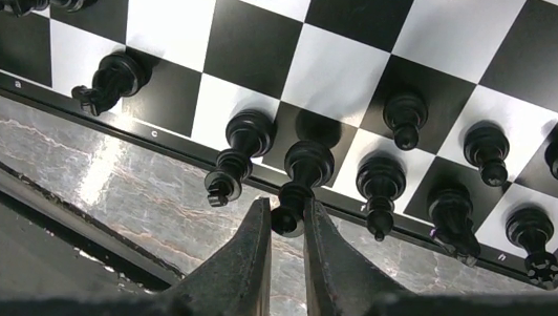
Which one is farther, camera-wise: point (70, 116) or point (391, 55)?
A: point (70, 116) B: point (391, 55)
A

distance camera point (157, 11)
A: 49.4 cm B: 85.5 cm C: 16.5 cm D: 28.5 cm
C

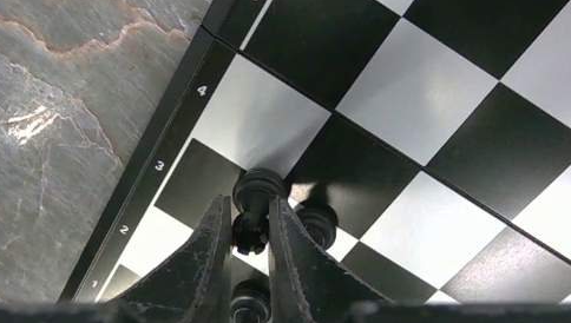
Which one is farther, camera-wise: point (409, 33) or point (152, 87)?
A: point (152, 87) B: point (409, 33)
A

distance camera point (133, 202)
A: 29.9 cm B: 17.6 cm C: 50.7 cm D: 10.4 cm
B

